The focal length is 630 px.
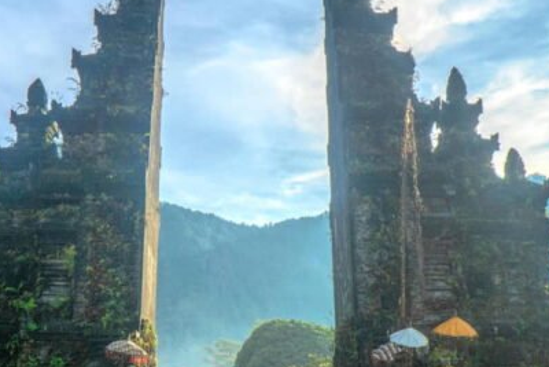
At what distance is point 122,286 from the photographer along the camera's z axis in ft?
75.3

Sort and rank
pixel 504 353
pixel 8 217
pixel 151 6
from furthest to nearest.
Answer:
pixel 151 6, pixel 8 217, pixel 504 353

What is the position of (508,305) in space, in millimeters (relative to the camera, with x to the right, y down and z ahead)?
(8344, 4366, 22737)

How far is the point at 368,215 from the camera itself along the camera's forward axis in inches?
928

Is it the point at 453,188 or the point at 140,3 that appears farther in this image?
the point at 140,3

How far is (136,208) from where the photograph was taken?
962 inches

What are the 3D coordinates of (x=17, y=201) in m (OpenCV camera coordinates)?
(-9.94, 0.69, 24.16)

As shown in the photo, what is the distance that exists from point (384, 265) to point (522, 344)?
16.9 feet

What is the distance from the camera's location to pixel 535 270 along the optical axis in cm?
2342

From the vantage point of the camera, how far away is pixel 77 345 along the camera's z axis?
20706 mm

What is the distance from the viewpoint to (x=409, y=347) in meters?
16.8

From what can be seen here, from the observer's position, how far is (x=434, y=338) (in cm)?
2065

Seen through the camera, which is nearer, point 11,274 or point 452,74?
point 11,274

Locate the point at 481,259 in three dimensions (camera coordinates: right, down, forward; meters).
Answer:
(7.53, 2.76, 23.28)

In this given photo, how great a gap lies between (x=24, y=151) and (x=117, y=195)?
441 cm

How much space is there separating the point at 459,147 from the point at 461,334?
9.17 m

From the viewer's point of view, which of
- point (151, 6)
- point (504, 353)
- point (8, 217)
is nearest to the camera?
point (504, 353)

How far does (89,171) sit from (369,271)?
1154 centimetres

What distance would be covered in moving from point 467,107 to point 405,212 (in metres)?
5.84

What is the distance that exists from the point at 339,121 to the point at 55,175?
38.5 feet

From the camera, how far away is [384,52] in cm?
2729

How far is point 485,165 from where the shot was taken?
997 inches
